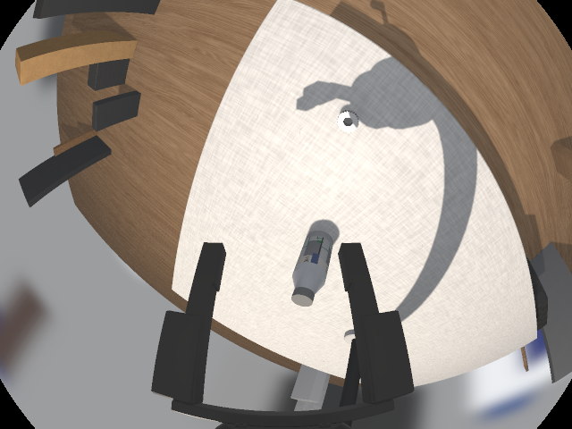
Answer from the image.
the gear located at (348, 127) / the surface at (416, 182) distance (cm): 12.6
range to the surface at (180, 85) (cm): 105.9
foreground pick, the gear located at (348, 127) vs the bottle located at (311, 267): gear
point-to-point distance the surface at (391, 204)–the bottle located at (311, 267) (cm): 14.9
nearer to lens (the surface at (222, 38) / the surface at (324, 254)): surface at (324, 254)
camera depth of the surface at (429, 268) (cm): 31.3
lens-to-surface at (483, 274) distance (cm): 27.5
